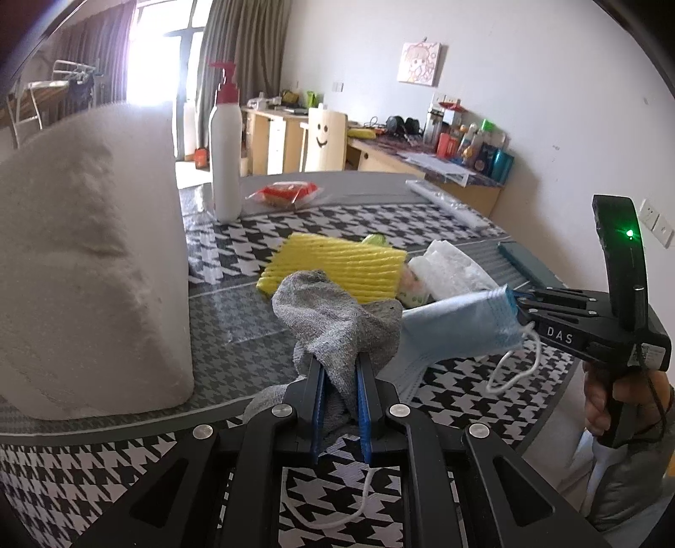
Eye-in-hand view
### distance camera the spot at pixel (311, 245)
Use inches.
8.7

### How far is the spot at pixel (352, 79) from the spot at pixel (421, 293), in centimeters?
211.3

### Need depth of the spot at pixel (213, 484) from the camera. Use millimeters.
51

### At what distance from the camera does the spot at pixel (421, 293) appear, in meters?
0.213

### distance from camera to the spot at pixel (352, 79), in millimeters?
1507

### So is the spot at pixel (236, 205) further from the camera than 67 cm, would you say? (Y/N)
N

